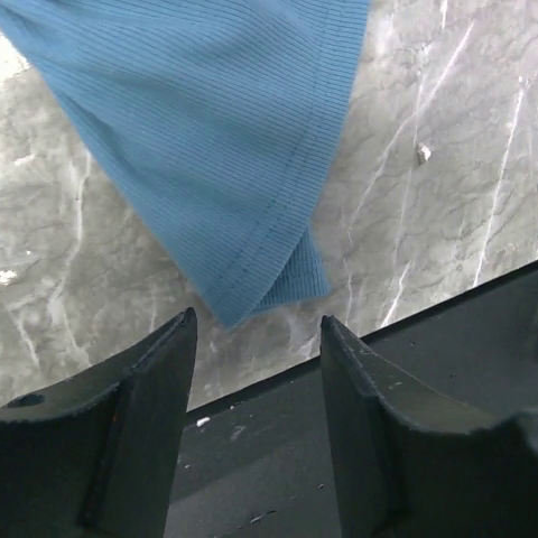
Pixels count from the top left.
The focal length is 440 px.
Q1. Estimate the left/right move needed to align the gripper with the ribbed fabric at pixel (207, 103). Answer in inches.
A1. 0.6 inches left

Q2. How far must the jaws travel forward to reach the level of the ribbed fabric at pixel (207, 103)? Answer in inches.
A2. About 1.9 inches

